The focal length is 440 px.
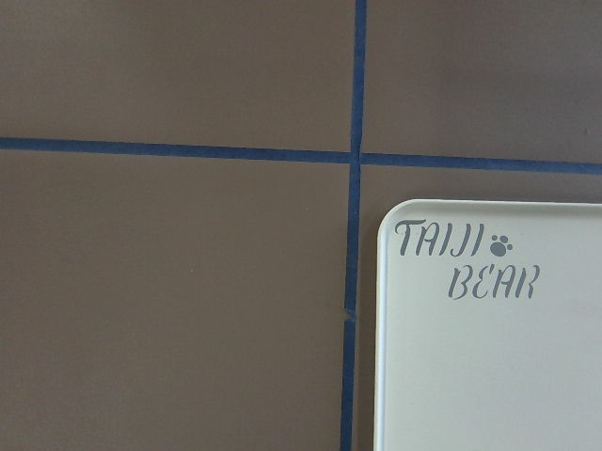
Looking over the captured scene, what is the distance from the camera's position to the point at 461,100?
1.254ft

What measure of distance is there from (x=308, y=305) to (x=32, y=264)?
0.767 ft

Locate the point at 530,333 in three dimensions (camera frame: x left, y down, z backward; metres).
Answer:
(-0.200, 0.092, -0.383)

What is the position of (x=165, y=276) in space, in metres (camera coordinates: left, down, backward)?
(0.115, 0.041, -0.370)

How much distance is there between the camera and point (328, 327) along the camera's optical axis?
14.83 inches

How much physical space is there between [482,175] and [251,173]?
20.1 cm

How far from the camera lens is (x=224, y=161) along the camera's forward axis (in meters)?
0.37

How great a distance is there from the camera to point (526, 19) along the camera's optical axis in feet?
1.26

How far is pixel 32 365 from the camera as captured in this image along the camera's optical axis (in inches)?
14.37

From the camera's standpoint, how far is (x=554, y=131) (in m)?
0.39

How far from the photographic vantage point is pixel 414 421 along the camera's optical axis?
0.38 m

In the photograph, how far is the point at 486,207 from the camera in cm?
37.9

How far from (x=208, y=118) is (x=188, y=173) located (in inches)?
1.94

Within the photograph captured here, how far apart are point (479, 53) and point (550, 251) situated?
0.18m

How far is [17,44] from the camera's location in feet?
1.19

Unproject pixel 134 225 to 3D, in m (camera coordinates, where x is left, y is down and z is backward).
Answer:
(0.140, -0.003, -0.369)

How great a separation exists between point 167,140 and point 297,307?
0.591 ft

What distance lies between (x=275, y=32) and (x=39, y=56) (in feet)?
0.65
